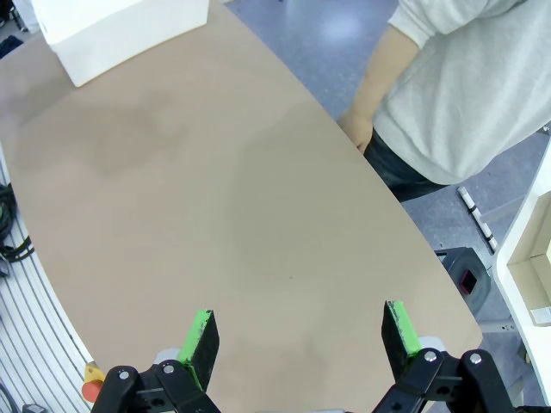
(1) Of the spot at (340, 141) and the spot at (361, 46), which has the smaller depth?
Solution: The spot at (340, 141) sits closer.
(2) When you look at this picture and think about how far things are from the camera, which would you say is nearer, the spot at (65, 89) or the spot at (260, 369)?
Solution: I'd say the spot at (260, 369).
(3) Is the spot at (541, 172) at a shallower depth than the spot at (386, 241)? Return a boolean.
Solution: false
(4) If I drew a straight line from the spot at (361, 46) to the spot at (541, 172), how long would it be? In centimetres, please.
Solution: Roughly 173cm.
